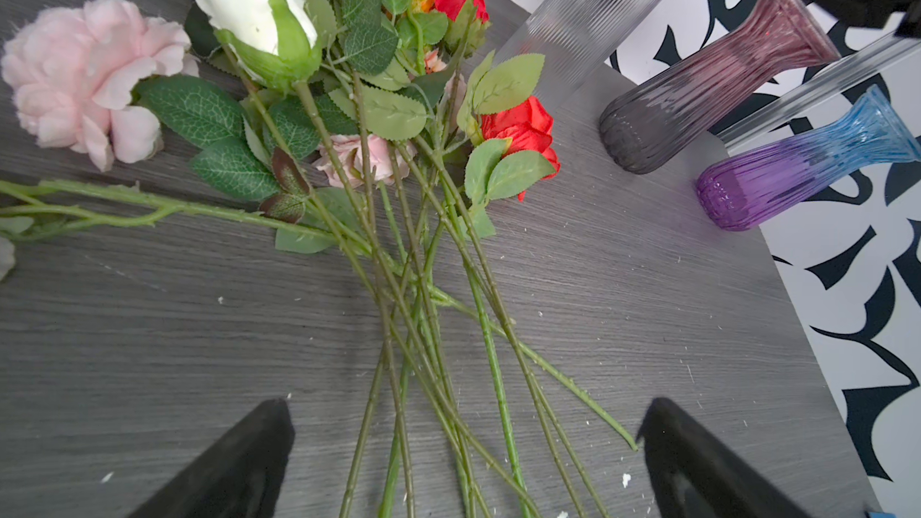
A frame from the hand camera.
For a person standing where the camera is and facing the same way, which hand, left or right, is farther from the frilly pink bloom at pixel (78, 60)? Right
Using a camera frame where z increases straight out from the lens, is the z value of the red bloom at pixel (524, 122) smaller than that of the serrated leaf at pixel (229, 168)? No
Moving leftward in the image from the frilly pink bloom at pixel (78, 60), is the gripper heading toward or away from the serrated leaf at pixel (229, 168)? Away from
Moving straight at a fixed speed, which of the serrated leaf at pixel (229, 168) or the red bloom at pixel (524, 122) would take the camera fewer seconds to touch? The serrated leaf
